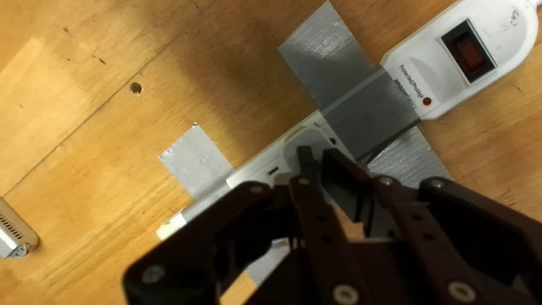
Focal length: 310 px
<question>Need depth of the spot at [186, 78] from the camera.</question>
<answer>24 centimeters</answer>
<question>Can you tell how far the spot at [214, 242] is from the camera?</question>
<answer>9 centimeters</answer>
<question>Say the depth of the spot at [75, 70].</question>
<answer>26 centimeters</answer>
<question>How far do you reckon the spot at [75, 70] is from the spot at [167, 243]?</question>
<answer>23 centimeters</answer>
